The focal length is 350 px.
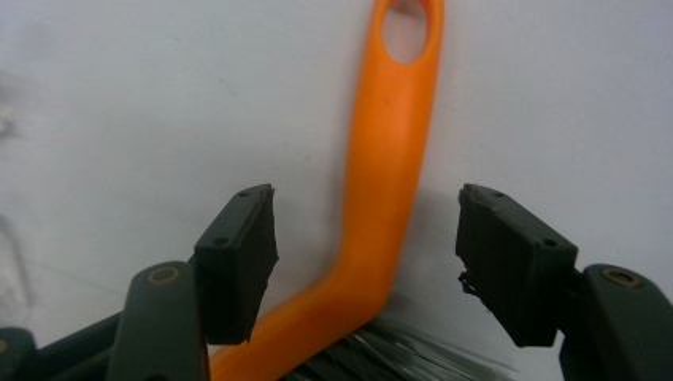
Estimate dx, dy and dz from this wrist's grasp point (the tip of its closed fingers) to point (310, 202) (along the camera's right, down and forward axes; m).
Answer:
(-0.018, -0.002, 0.009)

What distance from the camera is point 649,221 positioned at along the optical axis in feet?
0.38

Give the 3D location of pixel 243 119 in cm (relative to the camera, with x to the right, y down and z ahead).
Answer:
(-3.2, -2.5, 12.1)

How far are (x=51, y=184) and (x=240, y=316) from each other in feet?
0.34

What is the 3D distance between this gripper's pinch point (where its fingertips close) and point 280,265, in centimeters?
3.7

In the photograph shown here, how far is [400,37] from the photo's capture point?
117 millimetres

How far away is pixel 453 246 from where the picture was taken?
0.394ft

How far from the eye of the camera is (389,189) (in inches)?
4.12

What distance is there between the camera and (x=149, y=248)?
0.410ft

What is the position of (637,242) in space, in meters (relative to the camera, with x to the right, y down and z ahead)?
(0.103, 0.018, 0.117)

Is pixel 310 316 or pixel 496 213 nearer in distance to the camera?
pixel 496 213

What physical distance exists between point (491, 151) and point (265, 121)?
0.08 meters

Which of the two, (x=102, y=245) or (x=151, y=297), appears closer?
(x=151, y=297)

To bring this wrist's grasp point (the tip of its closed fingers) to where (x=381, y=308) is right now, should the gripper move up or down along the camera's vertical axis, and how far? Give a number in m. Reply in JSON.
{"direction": "down", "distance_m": 0.036}

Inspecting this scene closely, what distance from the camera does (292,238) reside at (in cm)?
12.3

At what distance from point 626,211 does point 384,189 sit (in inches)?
3.37

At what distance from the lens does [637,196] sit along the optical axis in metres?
0.12

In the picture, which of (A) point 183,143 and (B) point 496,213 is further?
(A) point 183,143

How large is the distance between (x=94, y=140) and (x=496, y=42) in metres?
0.14

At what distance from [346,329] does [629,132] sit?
11.6cm

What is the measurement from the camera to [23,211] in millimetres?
126

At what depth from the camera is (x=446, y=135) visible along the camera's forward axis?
0.387 feet

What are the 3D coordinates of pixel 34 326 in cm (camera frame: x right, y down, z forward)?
(-11.3, 5.1, 12.8)

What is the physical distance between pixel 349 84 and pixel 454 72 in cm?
3.6

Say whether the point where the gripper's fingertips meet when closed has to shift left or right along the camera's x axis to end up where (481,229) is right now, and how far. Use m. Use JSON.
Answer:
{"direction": "right", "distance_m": 0.027}
